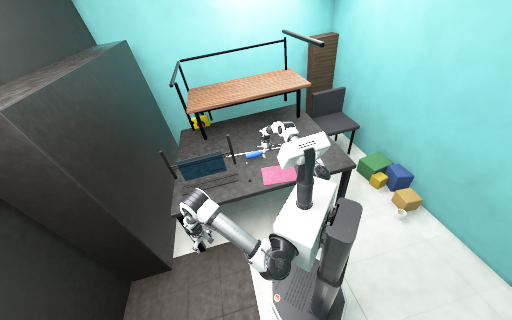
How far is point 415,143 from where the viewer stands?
2029 mm

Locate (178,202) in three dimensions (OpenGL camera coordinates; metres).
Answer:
(-0.661, -0.362, -1.659)

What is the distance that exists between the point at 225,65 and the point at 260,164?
1800mm

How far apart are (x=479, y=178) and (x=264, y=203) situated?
1.938 metres

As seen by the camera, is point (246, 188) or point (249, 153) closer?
point (246, 188)

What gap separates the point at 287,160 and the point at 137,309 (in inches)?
82.76

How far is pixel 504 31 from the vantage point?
1.233m

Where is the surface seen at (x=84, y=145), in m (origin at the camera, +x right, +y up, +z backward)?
(-1.057, 0.089, -1.200)

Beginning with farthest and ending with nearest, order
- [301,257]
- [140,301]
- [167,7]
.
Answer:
[167,7] > [140,301] > [301,257]

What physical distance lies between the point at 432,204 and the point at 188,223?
94.89 inches

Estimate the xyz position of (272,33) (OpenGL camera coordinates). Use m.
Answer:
(0.233, 1.783, -2.744)

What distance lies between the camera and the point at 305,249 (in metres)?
0.698

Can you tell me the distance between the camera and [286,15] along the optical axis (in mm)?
2649

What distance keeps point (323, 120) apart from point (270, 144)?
148.1cm

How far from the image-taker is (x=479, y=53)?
1.373m

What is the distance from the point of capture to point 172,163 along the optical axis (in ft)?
8.915

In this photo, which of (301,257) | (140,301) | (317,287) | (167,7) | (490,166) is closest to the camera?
(301,257)

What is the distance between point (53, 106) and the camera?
1.051 meters

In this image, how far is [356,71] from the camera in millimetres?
2611

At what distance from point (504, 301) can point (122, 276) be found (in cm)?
315.2

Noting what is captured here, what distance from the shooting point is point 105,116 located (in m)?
1.481

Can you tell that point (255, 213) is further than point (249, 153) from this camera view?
Yes
